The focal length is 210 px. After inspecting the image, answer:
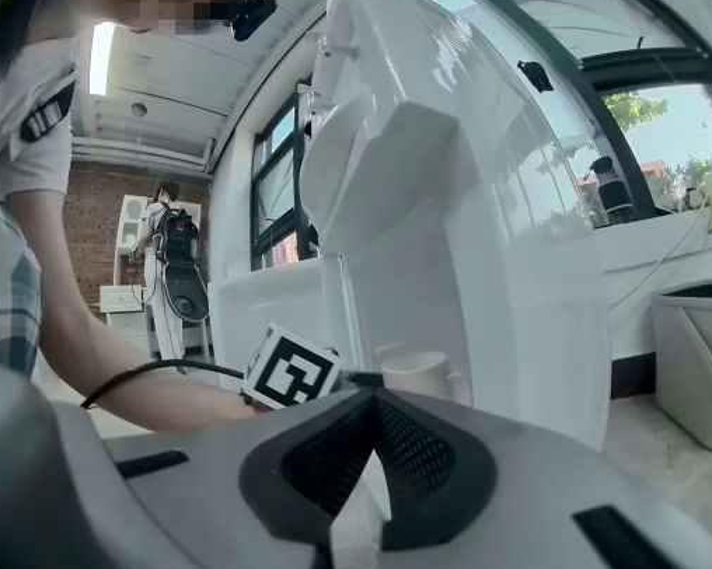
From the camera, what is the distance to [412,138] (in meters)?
0.117

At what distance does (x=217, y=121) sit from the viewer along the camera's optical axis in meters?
2.228

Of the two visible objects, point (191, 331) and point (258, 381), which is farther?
point (191, 331)

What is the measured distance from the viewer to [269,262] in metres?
2.105

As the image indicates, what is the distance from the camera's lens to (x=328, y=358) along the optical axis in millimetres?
171

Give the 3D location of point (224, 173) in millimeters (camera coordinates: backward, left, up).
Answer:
(-2279, 1656, 1386)

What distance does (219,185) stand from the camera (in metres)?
2.420

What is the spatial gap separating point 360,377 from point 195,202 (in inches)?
142.60

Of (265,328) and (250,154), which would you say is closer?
(265,328)

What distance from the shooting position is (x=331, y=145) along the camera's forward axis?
164mm

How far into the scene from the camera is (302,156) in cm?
156.1

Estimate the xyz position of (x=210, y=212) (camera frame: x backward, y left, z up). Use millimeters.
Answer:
(-2644, 2067, 1019)

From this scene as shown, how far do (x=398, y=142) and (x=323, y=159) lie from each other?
0.086 m

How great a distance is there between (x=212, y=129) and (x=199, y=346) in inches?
114.55

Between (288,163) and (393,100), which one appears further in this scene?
(288,163)

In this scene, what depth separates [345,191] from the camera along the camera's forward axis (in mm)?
178

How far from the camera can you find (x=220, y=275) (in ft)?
7.003

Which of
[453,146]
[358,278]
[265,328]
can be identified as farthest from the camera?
[265,328]

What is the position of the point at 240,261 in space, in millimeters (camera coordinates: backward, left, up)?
(-2087, 1211, 243)

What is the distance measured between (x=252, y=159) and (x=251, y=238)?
3.488 feet

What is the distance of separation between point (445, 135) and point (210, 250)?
122.57 inches

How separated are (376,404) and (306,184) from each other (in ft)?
0.743

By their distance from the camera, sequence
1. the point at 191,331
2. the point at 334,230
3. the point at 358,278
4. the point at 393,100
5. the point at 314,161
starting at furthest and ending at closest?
the point at 191,331 > the point at 358,278 > the point at 334,230 > the point at 314,161 > the point at 393,100
